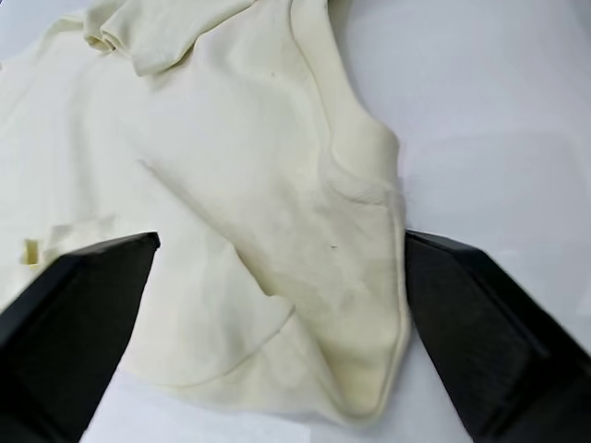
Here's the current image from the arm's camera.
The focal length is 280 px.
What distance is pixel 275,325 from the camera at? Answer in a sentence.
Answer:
The distance from the camera to pixel 275,325 is 96 mm.
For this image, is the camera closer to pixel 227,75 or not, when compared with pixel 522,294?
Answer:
no
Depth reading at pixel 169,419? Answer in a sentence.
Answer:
The depth of pixel 169,419 is 128 mm.
